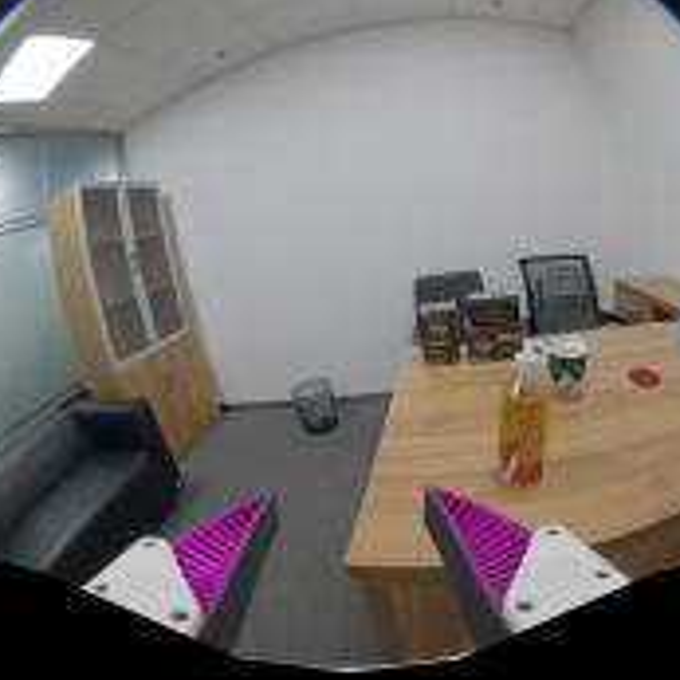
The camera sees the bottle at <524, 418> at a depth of 38.2 cm.
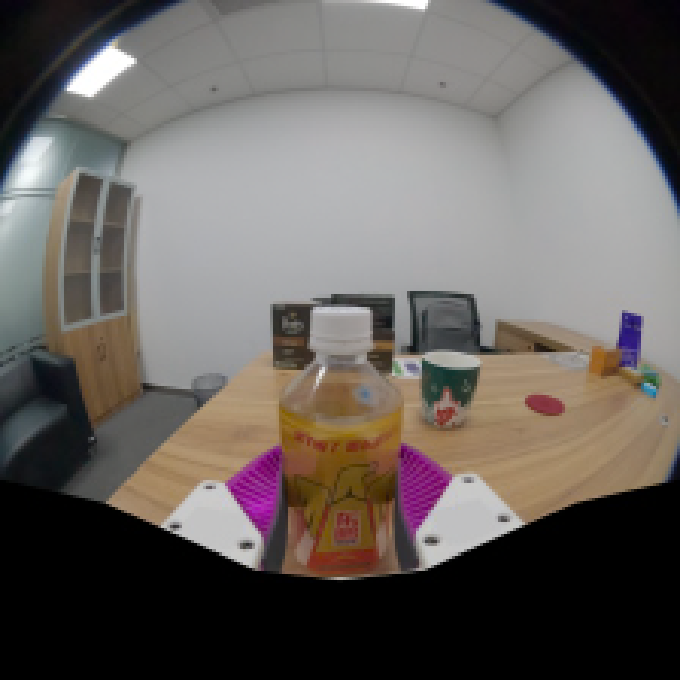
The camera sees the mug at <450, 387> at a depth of 32.3 cm.
